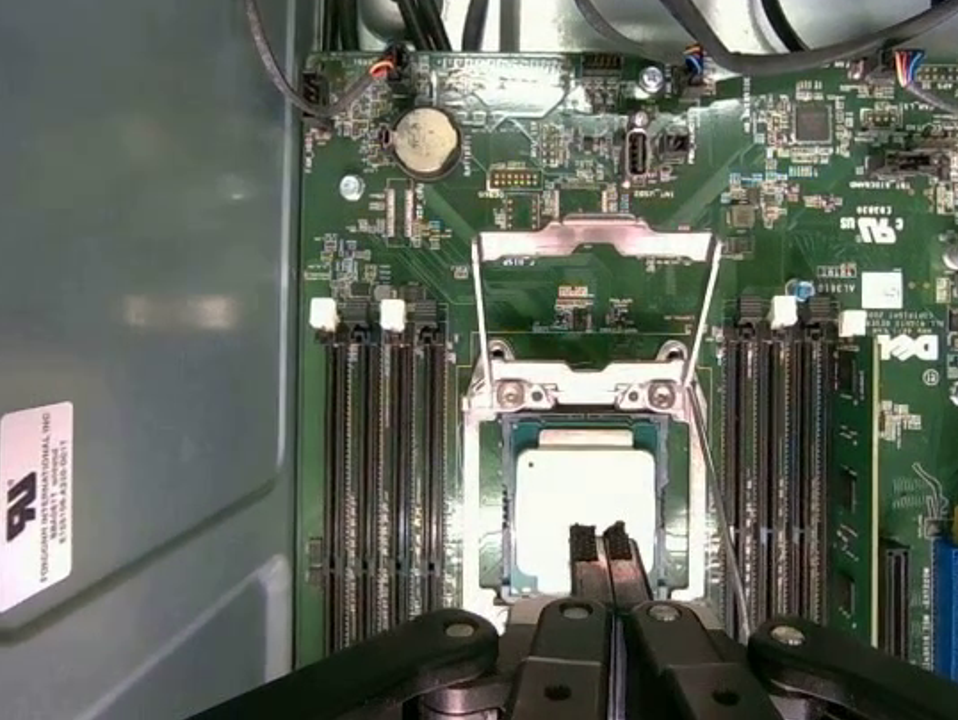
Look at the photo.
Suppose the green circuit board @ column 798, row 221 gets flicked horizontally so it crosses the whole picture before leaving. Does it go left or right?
Left.
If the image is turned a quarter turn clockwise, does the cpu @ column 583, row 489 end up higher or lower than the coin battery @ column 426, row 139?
Lower.
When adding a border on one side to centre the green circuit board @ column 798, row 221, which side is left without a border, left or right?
Left.
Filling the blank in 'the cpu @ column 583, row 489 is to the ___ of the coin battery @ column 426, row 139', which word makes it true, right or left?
Right.
